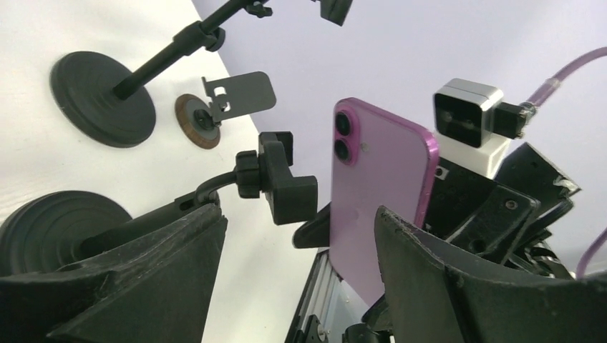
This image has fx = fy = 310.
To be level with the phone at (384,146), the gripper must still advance 3.0 cm.
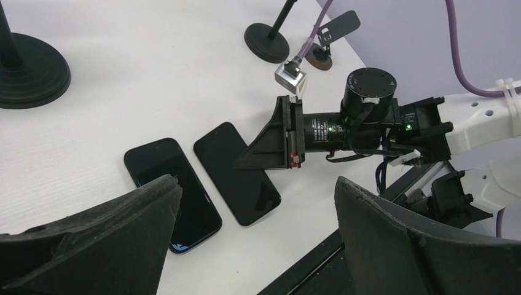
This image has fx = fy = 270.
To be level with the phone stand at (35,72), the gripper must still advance 20.5 cm.
